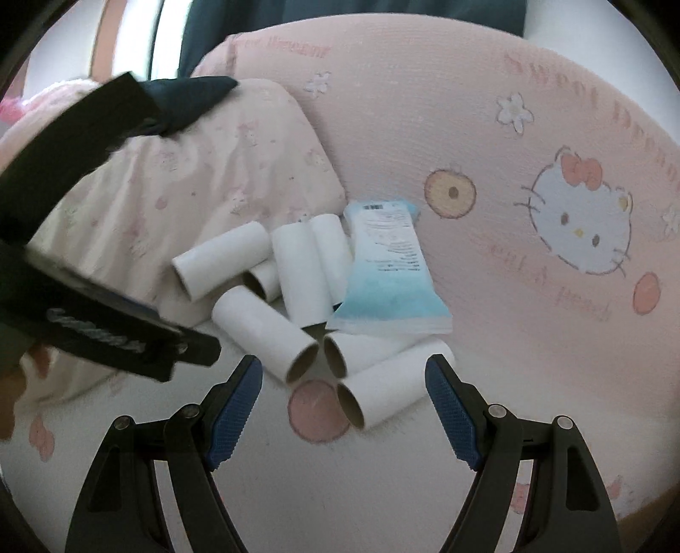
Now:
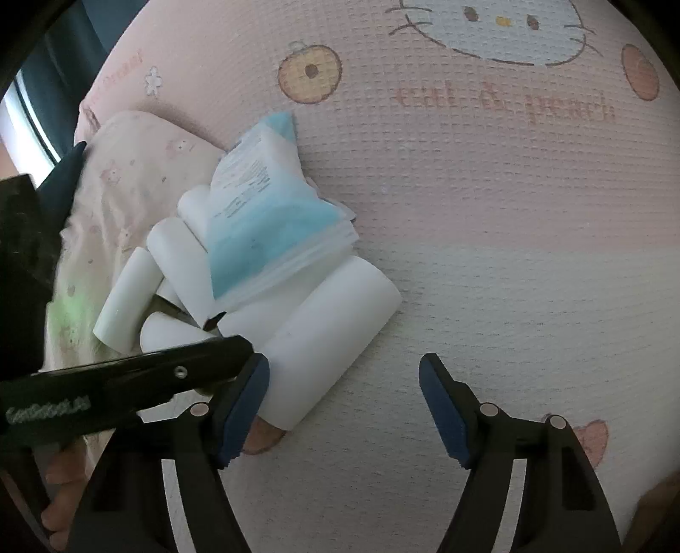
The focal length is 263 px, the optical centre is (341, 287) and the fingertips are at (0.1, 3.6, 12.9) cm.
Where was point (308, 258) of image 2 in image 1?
[425, 330]
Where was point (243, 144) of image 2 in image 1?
[386, 213]
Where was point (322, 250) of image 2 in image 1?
[434, 329]
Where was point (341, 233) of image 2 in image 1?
[447, 325]
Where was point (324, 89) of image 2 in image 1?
[453, 212]
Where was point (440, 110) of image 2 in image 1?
[510, 271]
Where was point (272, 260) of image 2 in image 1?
[399, 317]
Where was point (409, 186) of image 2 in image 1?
[465, 309]
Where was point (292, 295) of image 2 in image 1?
[395, 344]
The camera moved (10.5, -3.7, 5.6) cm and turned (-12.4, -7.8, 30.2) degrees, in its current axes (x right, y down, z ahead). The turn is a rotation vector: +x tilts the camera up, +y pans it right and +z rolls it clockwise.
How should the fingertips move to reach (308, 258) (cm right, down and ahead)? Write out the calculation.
Same point in image 1: (425, 330)
Lens distortion: small
With the camera's turn undone = (425, 330) rotated by (12.4, 7.8, -30.2) degrees = (462, 215)
Parallax in x = 462 - 308 = 154 px
Pixels from centre = 462 - 341 = 121 px
Depth = (focal length × move right - pixels from centre × move ahead) / parallax = (263 × 10.5 - 121 × 5.6) / 154 = (2761.5 - 677.6) / 154 = 2083.9 / 154 = 13.5 cm
Right of the camera = (x - centre x) × depth / focal length = (308 - 341) × 13.5 / 263 = -1.7 cm
Down from the camera = (y - centre y) × depth / focal length = (258 - 287) × 13.5 / 263 = -1.5 cm
Offset = (right, down, depth) - fingertips = (-1.7, -1.5, 13.5) - (0.1, 3.6, 12.9) = (-1.8, -5.1, 0.6) cm
Would closing now pinch that exact spot? no
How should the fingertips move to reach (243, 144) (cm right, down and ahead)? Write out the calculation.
Same point in image 1: (386, 213)
Lens distortion: too large to triangulate
Estimated depth ≈ 18.2 cm
Right of the camera ≈ -8.0 cm
Down from the camera ≈ -11.6 cm
Offset = (right, down, depth) - fingertips = (-8.0, -11.6, 18.2) - (0.1, 3.6, 12.9) = (-8.1, -15.2, 5.3) cm
Would closing now pinch that exact spot? no
